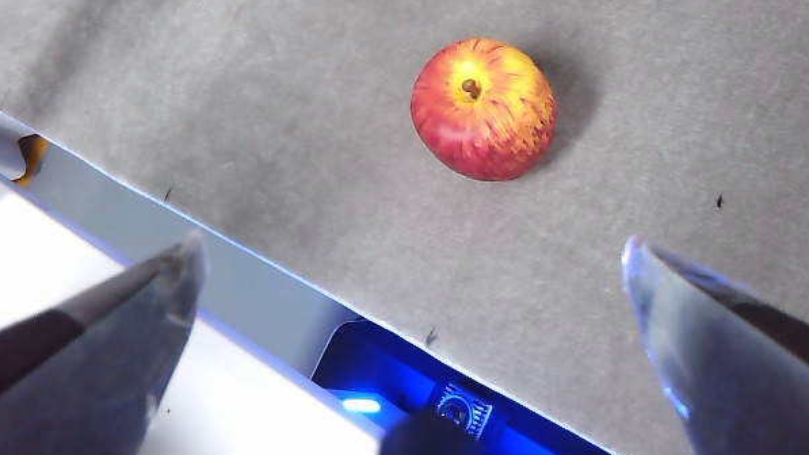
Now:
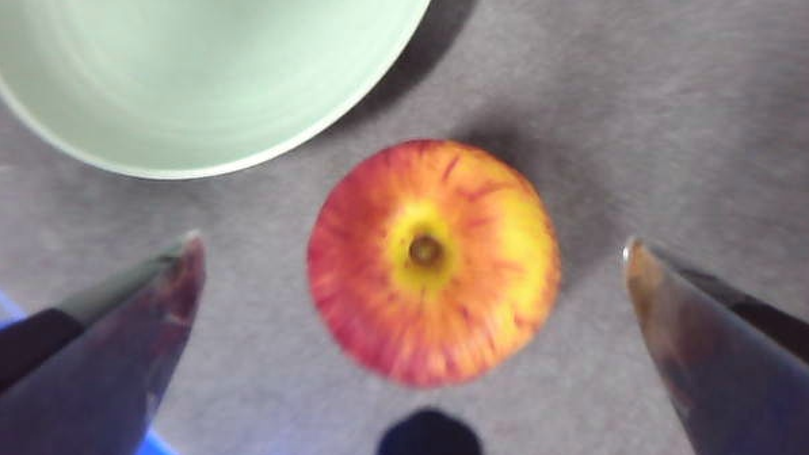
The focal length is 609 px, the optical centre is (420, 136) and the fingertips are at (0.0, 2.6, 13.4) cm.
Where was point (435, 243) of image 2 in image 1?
[475, 82]
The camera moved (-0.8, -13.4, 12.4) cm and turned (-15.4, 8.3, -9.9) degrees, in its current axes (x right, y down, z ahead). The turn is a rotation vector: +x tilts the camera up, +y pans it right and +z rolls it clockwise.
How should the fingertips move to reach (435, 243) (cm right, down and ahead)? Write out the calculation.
In image 1: (475, 82)
Lens distortion: small
With the camera's turn undone = (475, 82) rotated by (15.4, -8.3, 9.9) degrees = (411, -87)
Disparity in y = -87 - 243 = -330 px
Pixels from centre = -87 - 136 = -223 px
Depth = (focal length · move down - pixels from centre · move ahead) / disparity = (609 · (-13.4) - (-223) · 12.4) / (-330) = (-8160.6 - (-2765.2)) / (-330) = -5395.4 / (-330) = 16.3 cm
Right of the camera = (x - centre x) · depth / focal length = (435 - 420) · 16.3 / 609 = 0.4 cm
Down from the camera = (y - centre y) · depth / focal length = (243 - 136) · 16.3 / 609 = 2.9 cm
Offset = (right, down, depth) - fingertips = (0.4, 2.9, 16.3) - (0.0, 2.6, 13.4) = (0.4, 0.3, 2.9) cm
Would the fingertips close on that exact spot? no
